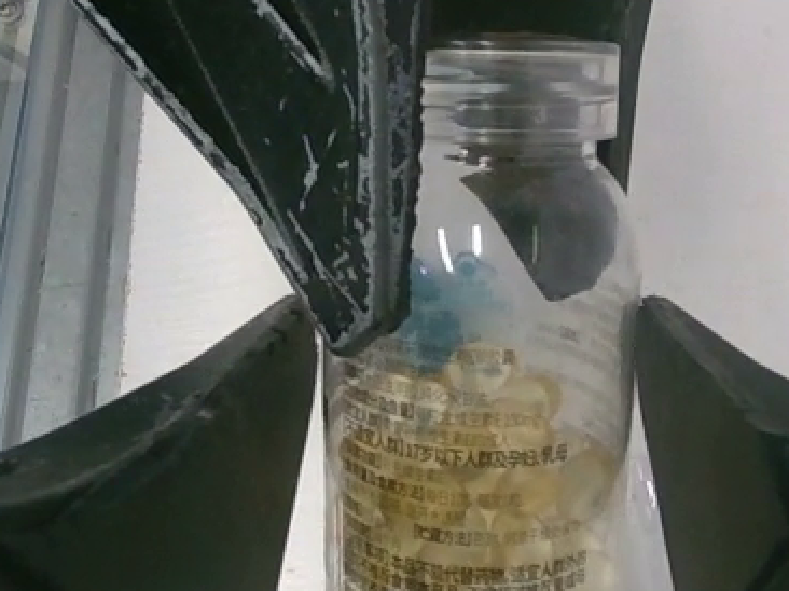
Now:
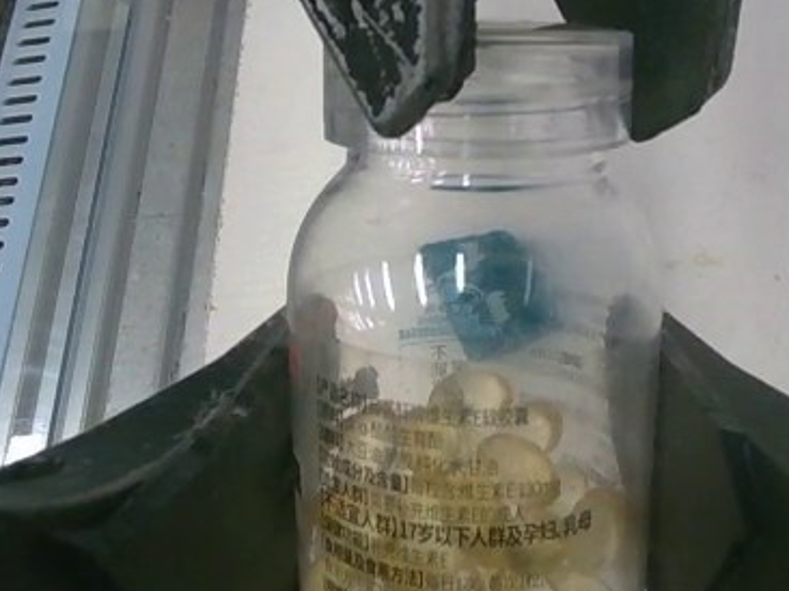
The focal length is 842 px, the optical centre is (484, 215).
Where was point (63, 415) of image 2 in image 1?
out of view
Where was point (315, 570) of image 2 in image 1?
moved
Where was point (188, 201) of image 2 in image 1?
[94, 269]
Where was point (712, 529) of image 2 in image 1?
on the gripper
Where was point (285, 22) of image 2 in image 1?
hidden
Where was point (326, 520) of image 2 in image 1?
moved
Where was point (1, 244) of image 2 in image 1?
out of view
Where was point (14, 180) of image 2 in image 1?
out of view
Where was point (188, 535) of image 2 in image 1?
on the gripper
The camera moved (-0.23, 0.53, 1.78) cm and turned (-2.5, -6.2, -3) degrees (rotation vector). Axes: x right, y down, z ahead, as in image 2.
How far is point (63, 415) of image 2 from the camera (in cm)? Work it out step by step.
In image 1: out of view, so can't triangulate
Estimated depth: about 33.8 cm
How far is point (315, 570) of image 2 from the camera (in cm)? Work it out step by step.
In image 1: it moved, so can't triangulate
Estimated depth: about 10.5 cm
